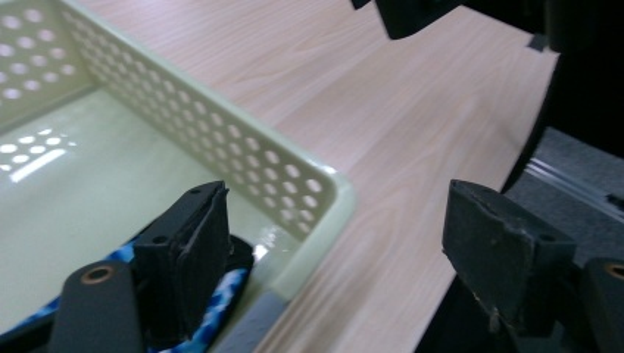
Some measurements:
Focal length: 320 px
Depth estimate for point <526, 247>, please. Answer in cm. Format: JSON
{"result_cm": 6.4}
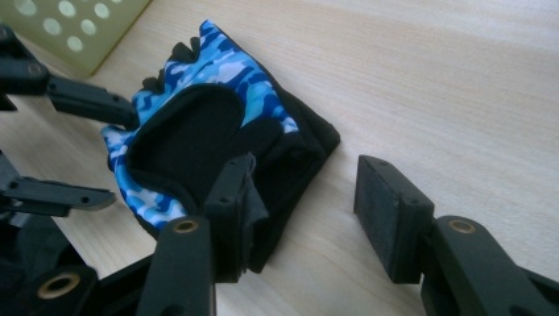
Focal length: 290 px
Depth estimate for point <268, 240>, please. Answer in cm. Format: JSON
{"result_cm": 10.7}
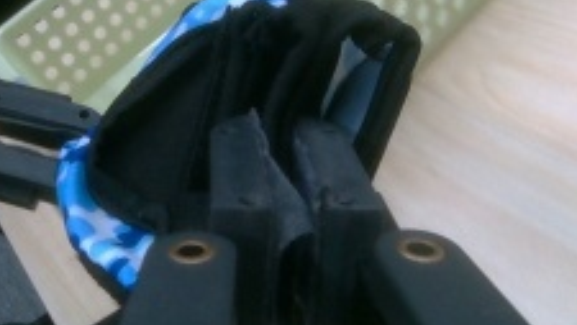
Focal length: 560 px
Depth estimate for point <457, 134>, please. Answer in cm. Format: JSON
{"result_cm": 29.2}
